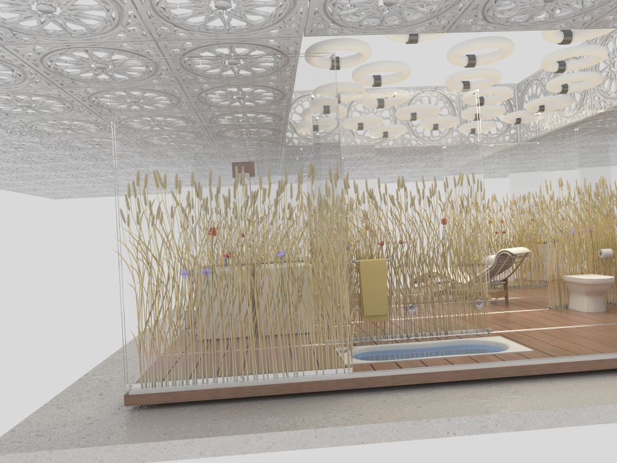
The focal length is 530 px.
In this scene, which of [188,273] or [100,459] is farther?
[188,273]

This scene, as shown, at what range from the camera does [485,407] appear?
3848mm

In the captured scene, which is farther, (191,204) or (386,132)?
(386,132)

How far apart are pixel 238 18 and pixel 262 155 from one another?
40.8 inches

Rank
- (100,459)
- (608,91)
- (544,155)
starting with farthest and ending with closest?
(608,91), (544,155), (100,459)

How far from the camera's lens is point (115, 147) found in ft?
13.8

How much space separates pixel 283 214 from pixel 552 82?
5.03 meters

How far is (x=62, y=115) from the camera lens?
6627 mm

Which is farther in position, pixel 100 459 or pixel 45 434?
pixel 45 434

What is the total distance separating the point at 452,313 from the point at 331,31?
311 cm

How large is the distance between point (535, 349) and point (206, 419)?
9.68 feet

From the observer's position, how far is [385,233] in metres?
5.61

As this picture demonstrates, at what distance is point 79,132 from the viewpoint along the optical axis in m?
7.69

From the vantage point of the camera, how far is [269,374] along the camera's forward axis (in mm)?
4258

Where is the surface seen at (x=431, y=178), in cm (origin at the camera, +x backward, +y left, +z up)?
(-565, -130, 56)

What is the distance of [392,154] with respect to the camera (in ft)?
18.5

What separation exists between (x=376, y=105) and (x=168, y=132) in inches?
92.8

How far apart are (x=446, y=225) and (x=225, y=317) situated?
267 centimetres

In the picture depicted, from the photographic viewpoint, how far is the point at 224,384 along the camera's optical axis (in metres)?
4.25

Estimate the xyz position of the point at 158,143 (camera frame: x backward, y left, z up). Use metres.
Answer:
(-4.22, 1.19, 0.70)

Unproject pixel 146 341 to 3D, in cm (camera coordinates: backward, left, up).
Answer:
(-419, 127, -86)

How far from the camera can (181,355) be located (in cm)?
421

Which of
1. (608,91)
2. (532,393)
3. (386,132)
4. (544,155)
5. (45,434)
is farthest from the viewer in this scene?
(608,91)
